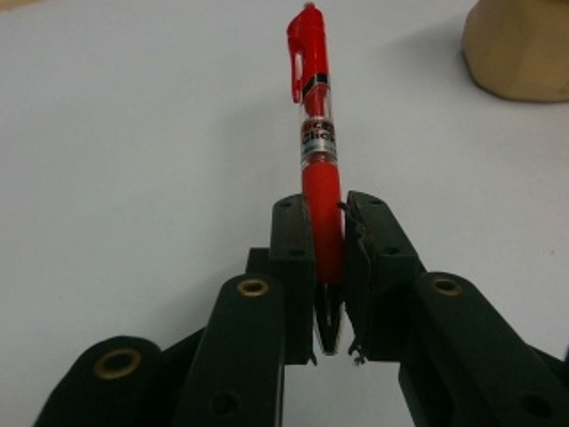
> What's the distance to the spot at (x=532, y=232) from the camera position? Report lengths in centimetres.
17.2 centimetres
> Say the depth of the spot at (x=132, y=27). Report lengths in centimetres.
26.5 centimetres
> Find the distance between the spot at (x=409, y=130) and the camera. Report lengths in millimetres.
209 millimetres
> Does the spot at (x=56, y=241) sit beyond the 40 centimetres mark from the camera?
no
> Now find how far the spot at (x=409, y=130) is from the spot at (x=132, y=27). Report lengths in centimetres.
19.9 centimetres
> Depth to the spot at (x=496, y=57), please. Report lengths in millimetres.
209 millimetres
